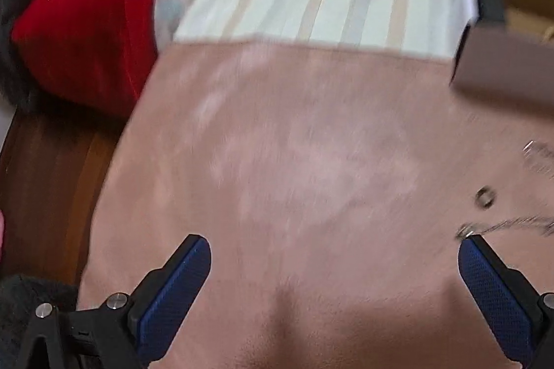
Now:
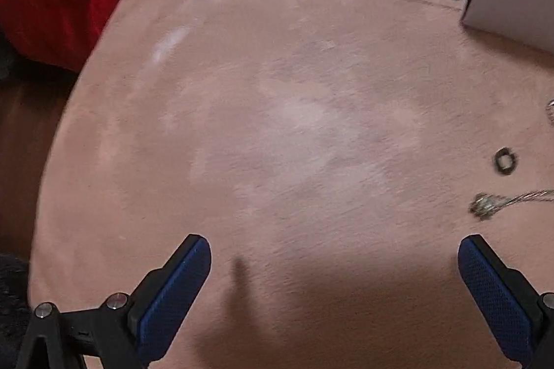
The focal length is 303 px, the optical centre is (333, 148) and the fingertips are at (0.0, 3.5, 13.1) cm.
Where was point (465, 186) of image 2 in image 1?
[452, 219]
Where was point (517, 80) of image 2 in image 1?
[496, 129]
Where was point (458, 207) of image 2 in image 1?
[447, 236]
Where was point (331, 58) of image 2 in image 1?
[346, 118]
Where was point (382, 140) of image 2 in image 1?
[387, 185]
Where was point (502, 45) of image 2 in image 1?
[485, 99]
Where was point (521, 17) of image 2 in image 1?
[499, 77]
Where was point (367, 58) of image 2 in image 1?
[375, 118]
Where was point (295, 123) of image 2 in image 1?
[319, 174]
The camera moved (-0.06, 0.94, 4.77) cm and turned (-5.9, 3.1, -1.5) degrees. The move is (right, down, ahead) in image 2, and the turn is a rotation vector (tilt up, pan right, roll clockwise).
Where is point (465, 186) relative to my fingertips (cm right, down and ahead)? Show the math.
Match in image 1: (452, 219)
Lens distortion: small
With the camera's turn undone = (452, 219) rotated by (5.9, -3.1, 1.5) degrees = (430, 188)
Disparity in x = 430 - 465 = -35 px
Pixels from centre = 430 - 333 = 97 px
Depth = (focal length * move right - pixels from centre * move ahead) / disparity = (303 * (-0.06) - 97 * 4.77) / (-35) = (-18.18 - 462.69) / (-35) = -480.87 / (-35) = 13.7 cm
Right of the camera: about 6.4 cm
Down from the camera: about 1.9 cm
Offset = (right, down, depth) - fingertips = (6.4, 1.9, 13.7) - (0.0, 3.5, 13.1) = (6.4, -1.6, 0.6) cm
Is that point where the fingertips would close? no
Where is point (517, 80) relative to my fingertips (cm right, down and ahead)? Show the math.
Match in image 1: (496, 129)
Lens distortion: too large to triangulate
Depth by eye: about 15.6 cm
Right of the camera: about 11.2 cm
Down from the camera: about -4.2 cm
Offset = (right, down, depth) - fingertips = (11.2, -4.2, 15.6) - (0.0, 3.5, 13.1) = (11.2, -7.7, 2.5) cm
Is that point where the fingertips would close? no
